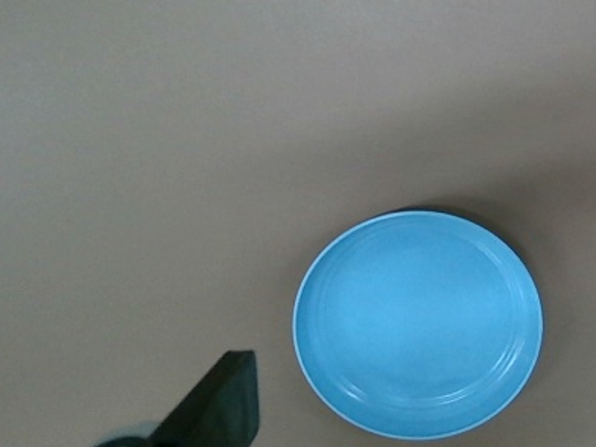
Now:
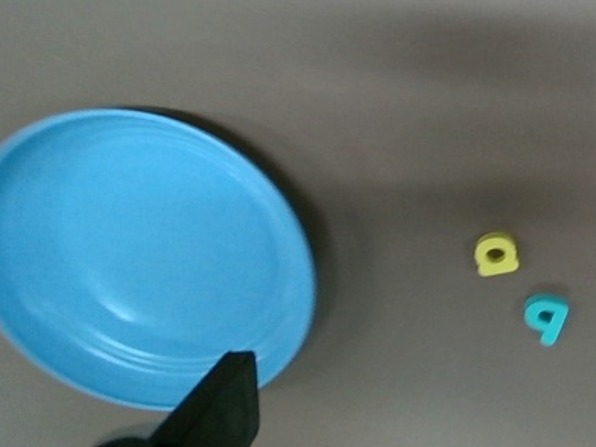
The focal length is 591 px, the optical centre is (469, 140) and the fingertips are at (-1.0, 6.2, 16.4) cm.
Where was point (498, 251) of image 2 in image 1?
out of view
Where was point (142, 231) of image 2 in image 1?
[402, 304]
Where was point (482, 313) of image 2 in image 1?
out of view
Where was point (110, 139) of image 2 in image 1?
[365, 244]
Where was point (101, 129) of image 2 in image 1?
[358, 240]
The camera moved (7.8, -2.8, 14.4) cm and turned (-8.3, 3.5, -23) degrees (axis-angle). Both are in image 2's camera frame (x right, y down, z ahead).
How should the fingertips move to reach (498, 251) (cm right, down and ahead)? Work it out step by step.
Same point in image 1: out of view, so can't triangulate
Estimated depth ≈ 36.1 cm
Right of the camera = (x - centre x) * depth / focal length = (498 - 469) * 36.1 / 591 = 1.8 cm
Down from the camera = (y - centre y) * depth / focal length = (251 - 140) * 36.1 / 591 = 6.8 cm
From the fingertips = (right, down, depth) - fingertips = (1.8, 6.8, 36.1) - (-1.0, 6.2, 16.4) = (2.8, 0.6, 19.7) cm
Between the fingers? no
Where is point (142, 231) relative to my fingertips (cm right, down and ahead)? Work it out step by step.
Same point in image 1: (402, 304)
Lens distortion: small
With the camera's turn undone = (402, 304) rotated by (8.3, -3.5, 23) degrees = (327, 173)
Shift in x = 327 - 142 = 185 px
Pixels from centre = 327 - 469 = -142 px
Depth = (focal length * move right - pixels from centre * move ahead) / shift = (591 * 7.8 - (-142) * 14.4) / 185 = (4609.8 - (-2044.8)) / 185 = 6654.6 / 185 = 36.0 cm
Right of the camera ≈ -20.2 cm
Down from the camera ≈ 5.6 cm
From the fingertips = (right, down, depth) - fingertips = (-20.2, 5.6, 36.0) - (-1.0, 6.2, 16.4) = (-19.2, -0.6, 19.6) cm
Between the fingers? no
